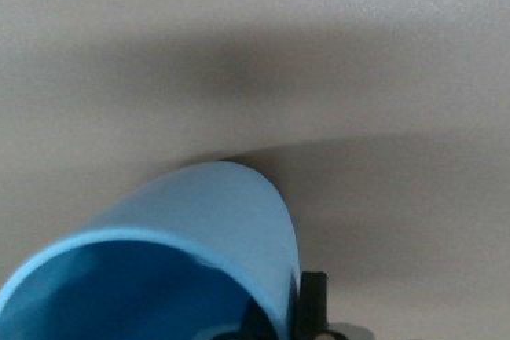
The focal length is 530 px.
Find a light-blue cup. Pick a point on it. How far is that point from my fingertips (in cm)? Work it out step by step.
Where the fingertips would meet: pixel (291, 302), depth ~ 16.4 cm
Light-blue cup: pixel (165, 271), depth ~ 21.3 cm
Forward = object depth - fingertip depth = 21.3 - 16.4 = 4.9 cm
Right of the fingertips ~ -5.4 cm
Down from the fingertips ~ 0.6 cm
Total distance = sqrt(forward**2 + right**2 + down**2) = sqrt(4.9**2 + (-5.4)**2 + 0.6**2) = 7.3 cm
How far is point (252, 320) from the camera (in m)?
0.13
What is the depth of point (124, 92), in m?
0.23
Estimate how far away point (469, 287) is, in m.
0.24
